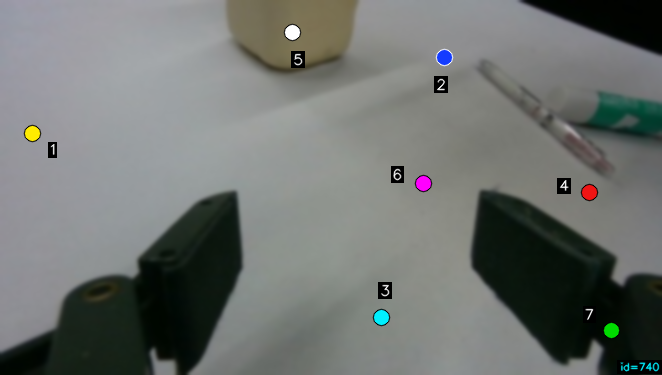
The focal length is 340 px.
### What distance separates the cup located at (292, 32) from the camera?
23.2 cm

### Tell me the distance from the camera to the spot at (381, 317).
13.9 cm

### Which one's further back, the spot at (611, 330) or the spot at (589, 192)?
the spot at (589, 192)

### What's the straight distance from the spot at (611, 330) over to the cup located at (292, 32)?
23.0 cm

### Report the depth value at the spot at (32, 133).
18.3 cm

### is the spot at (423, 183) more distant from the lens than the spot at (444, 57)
no

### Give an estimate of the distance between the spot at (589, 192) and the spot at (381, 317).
17.0 cm

